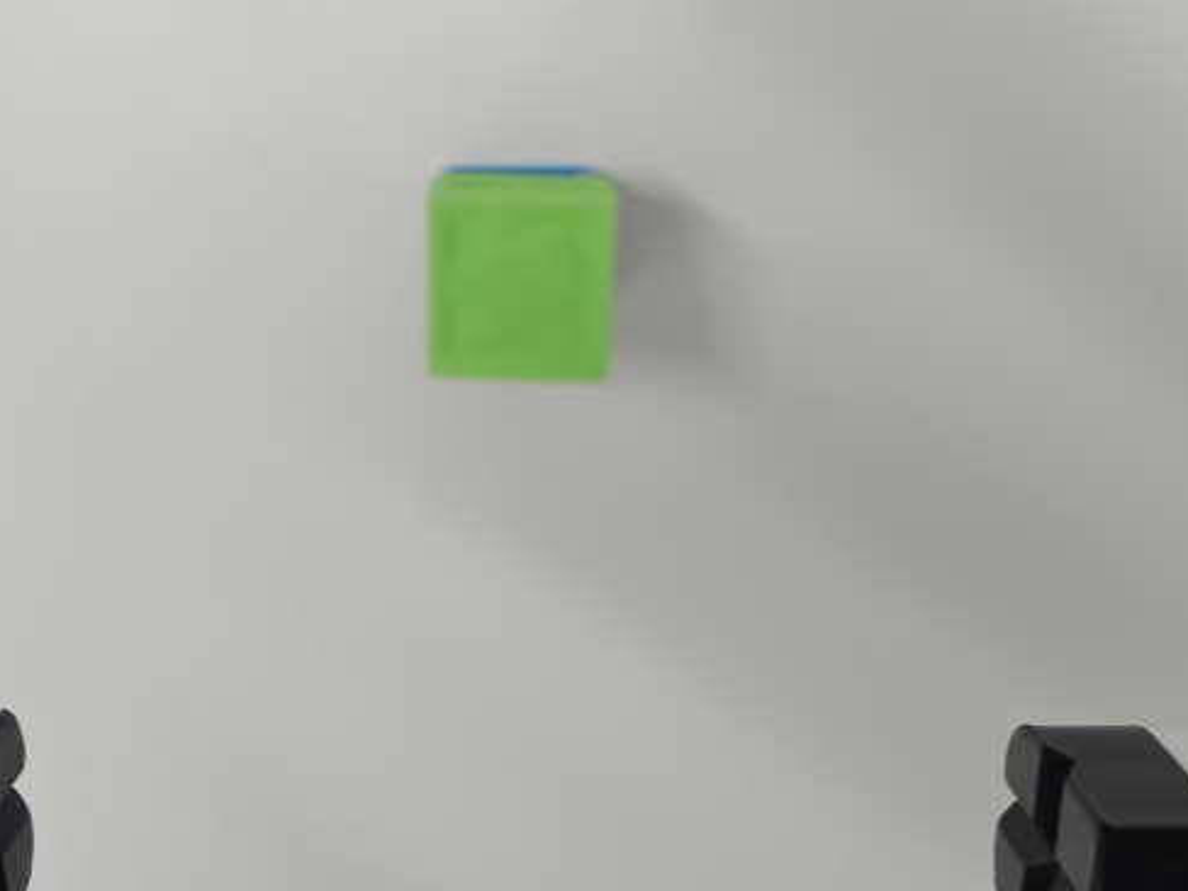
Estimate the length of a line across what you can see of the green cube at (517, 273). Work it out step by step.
Physical size: about 5.2 cm
Edge pixels: (432, 273), (612, 273)
Size in pixels = 612 - 432 = 180 px
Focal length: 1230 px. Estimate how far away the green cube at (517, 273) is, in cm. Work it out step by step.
Distance from the camera = focal length * physical size / size in pixels = 1230 * 5.2 / 180 = 35.5 cm
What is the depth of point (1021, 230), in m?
0.45
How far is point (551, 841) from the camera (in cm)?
52.6
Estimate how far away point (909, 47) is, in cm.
43.6
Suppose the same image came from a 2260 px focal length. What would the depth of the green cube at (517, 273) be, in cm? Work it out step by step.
Distance from the camera = focal length * physical size / size in pixels = 2260 * 5.2 / 180 = 65.3 cm
